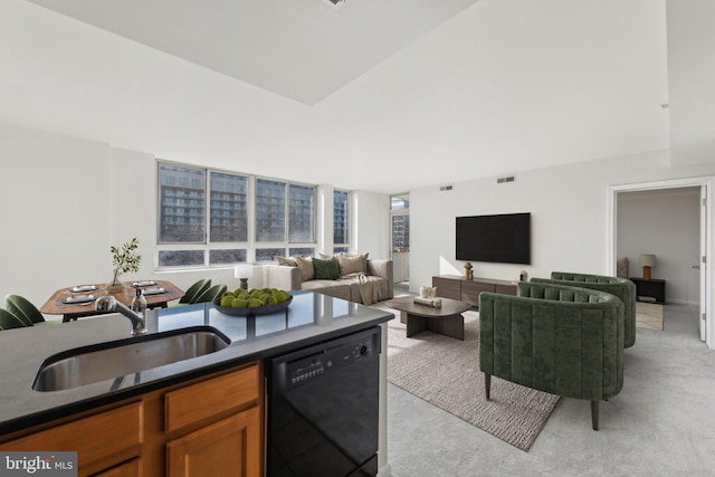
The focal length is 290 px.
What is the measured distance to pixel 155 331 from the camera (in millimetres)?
1237

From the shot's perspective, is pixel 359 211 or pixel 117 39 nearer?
pixel 117 39

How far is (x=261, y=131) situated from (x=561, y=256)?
4.86m

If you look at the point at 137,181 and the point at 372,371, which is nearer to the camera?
the point at 372,371

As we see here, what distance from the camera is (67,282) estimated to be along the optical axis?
3.62 m

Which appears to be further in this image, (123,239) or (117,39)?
(123,239)

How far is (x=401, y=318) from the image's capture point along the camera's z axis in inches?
160

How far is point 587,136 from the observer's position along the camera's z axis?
3436mm

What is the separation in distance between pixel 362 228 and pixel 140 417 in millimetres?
6409

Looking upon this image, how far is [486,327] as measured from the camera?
2.25m

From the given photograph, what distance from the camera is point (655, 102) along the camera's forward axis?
2.54 m

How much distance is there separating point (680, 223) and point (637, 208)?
0.70 metres

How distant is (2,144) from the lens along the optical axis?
328 cm

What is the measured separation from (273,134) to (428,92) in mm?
1875

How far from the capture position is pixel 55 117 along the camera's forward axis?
3033 millimetres

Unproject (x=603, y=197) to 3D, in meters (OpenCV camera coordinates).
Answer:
(3.64, -0.61, 4.34)

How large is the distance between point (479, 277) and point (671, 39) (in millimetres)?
4719

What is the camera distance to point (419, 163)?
468cm

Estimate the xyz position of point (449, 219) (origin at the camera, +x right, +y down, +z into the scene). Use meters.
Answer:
(1.94, -0.40, 6.20)

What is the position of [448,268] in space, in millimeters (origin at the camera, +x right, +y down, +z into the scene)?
(1930, 639, 6230)

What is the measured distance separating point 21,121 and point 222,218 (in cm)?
259

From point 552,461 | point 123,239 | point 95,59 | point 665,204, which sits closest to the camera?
point 552,461

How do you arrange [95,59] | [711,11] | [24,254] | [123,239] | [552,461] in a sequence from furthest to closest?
1. [123,239]
2. [24,254]
3. [95,59]
4. [552,461]
5. [711,11]
